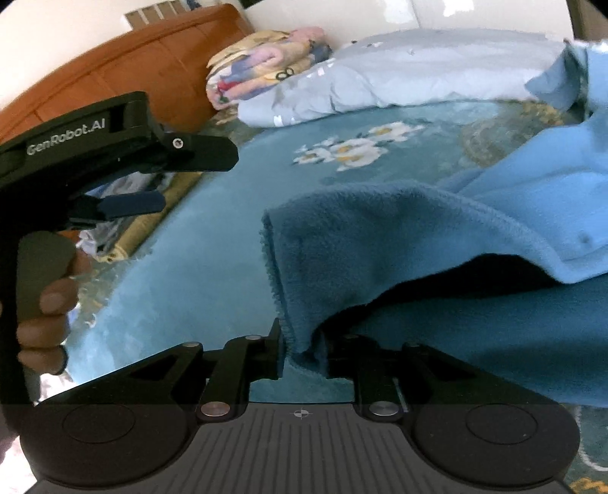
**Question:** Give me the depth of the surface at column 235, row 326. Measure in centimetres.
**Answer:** ~26.2 centimetres

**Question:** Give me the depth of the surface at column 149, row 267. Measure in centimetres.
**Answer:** ~42.4 centimetres

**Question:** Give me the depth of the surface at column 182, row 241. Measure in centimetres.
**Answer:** ~43.4 centimetres

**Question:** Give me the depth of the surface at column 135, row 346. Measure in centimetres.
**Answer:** ~30.1 centimetres

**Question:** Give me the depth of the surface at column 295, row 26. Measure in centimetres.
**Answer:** ~138.3 centimetres

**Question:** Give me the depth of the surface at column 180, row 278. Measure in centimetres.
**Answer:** ~36.2 centimetres

